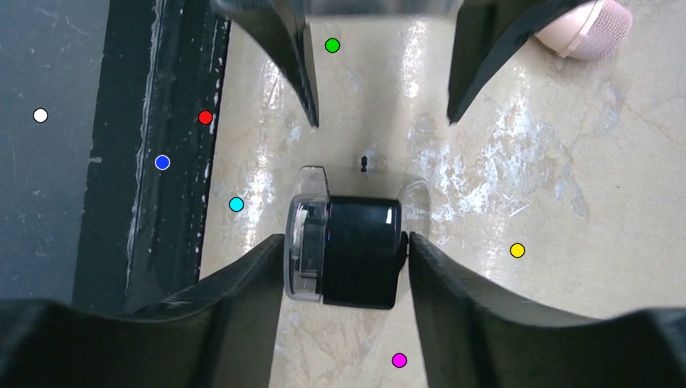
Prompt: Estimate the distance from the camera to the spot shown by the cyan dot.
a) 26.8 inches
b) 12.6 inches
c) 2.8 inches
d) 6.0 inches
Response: b

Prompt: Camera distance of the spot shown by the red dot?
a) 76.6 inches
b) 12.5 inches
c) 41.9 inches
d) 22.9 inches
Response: b

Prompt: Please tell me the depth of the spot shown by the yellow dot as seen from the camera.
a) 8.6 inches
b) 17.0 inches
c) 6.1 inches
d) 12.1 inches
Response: d

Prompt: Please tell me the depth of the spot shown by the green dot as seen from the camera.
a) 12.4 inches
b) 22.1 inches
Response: a

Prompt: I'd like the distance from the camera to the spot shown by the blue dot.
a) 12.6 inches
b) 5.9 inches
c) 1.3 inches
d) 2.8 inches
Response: a

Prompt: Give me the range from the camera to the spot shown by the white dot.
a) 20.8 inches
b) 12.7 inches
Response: b

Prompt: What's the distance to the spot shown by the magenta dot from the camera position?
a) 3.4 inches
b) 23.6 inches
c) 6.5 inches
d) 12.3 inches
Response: d

